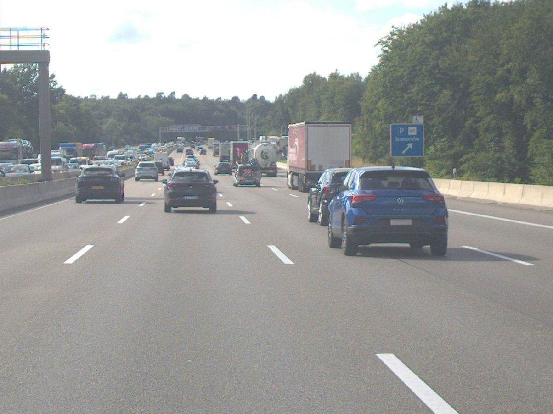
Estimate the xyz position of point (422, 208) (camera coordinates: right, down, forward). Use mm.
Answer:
(2342, 28, 25444)

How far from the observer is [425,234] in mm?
25624

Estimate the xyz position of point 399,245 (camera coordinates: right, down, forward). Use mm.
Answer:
(2050, 644, 26370)

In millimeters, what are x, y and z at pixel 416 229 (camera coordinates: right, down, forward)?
(2236, 352, 25286)

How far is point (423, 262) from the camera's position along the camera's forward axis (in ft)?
82.6

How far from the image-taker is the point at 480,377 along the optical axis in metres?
11.4

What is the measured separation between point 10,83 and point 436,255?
5526cm

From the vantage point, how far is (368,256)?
86.0 feet

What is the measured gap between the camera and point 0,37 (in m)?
79.2

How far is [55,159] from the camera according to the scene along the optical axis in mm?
78176

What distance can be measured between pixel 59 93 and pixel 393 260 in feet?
179

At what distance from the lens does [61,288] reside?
1929 centimetres

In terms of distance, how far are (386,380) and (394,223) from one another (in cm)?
1406

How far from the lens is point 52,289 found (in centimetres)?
1914

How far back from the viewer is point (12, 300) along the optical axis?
57.7 ft

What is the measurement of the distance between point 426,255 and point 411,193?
1850 mm

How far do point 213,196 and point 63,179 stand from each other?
22.7 metres
